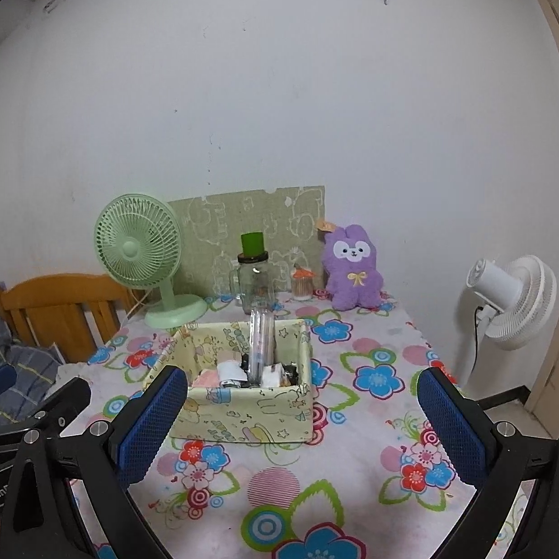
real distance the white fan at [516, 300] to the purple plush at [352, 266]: 48.3 cm
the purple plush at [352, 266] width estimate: 13.2 cm
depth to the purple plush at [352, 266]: 64.3 cm
